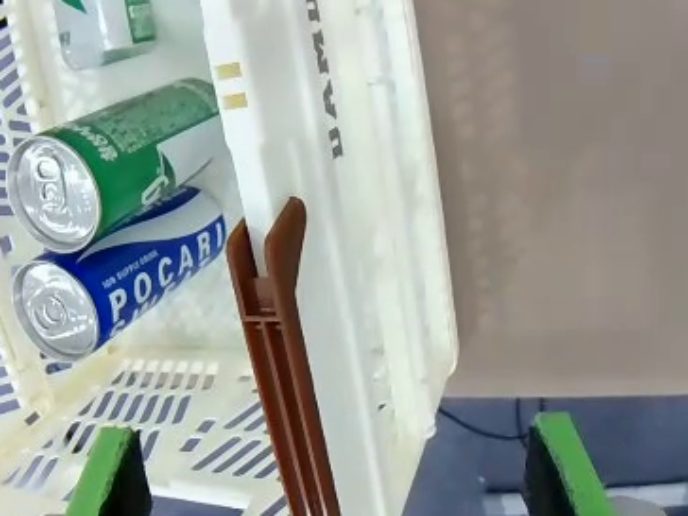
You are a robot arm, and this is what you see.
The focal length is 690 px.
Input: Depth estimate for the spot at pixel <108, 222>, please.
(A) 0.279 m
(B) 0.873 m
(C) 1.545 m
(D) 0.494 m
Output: A
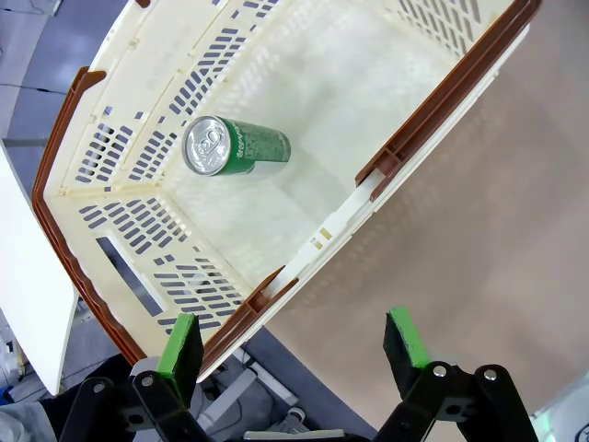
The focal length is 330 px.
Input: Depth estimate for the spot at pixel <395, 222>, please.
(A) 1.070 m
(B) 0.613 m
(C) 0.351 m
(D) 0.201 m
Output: C
